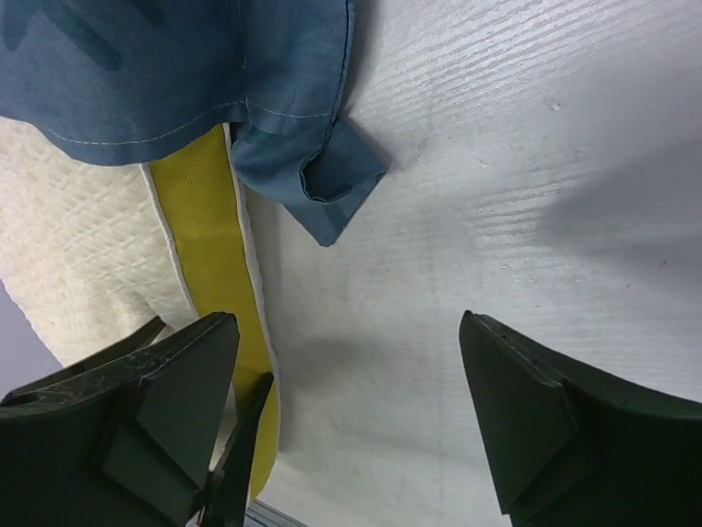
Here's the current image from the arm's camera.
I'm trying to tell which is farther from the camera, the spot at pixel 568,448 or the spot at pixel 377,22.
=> spot at pixel 377,22
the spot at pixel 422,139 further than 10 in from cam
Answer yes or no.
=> No
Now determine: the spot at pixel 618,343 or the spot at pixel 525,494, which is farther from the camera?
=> spot at pixel 618,343
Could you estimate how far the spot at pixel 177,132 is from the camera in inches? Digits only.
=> 6.2
